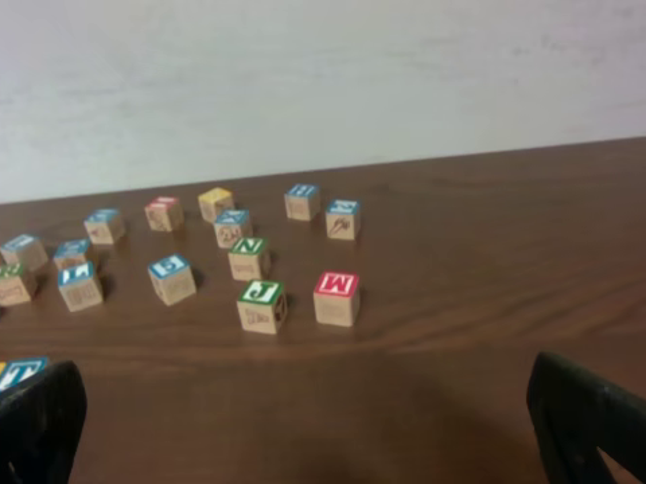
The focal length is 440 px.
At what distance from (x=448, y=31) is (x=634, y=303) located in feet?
1.242

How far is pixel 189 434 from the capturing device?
10.83 inches

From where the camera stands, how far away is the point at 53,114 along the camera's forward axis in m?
0.556

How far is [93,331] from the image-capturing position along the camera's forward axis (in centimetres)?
36.6

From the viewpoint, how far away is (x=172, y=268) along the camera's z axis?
38.2 centimetres

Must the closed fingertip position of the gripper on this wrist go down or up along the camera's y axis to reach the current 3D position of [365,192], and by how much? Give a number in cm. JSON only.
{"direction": "up", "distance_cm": 9.6}

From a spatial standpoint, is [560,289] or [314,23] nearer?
[560,289]

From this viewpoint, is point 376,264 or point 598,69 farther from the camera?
point 598,69

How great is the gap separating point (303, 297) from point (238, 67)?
12.96 inches

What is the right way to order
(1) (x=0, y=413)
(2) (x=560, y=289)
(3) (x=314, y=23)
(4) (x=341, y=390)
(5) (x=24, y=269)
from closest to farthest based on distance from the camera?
(1) (x=0, y=413) → (4) (x=341, y=390) → (2) (x=560, y=289) → (5) (x=24, y=269) → (3) (x=314, y=23)

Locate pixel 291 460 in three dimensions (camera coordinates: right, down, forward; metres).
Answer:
(-0.019, 0.129, 0.257)

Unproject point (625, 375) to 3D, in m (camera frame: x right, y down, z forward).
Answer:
(0.195, 0.087, 0.292)

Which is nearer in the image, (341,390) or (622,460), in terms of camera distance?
(622,460)

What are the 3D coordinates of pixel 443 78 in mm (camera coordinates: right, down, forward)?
(157, -214, 579)

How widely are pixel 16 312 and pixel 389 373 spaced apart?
0.346 metres

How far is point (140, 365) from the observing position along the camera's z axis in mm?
329

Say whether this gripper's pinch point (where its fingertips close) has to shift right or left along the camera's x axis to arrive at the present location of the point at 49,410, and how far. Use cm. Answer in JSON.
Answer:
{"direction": "left", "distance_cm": 4.4}

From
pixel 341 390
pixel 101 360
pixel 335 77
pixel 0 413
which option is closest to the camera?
pixel 0 413

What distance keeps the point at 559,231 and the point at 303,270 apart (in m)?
0.257

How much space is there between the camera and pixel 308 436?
270mm

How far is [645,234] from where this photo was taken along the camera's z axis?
1.404 feet

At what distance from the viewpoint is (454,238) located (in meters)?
0.446

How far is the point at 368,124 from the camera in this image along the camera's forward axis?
0.601 m

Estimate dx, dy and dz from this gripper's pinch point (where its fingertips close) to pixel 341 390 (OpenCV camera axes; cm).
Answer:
(1.8, 6.6, 20.3)

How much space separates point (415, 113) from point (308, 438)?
0.464m

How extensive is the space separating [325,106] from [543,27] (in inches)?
11.35

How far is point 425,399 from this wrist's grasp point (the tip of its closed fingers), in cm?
21.7
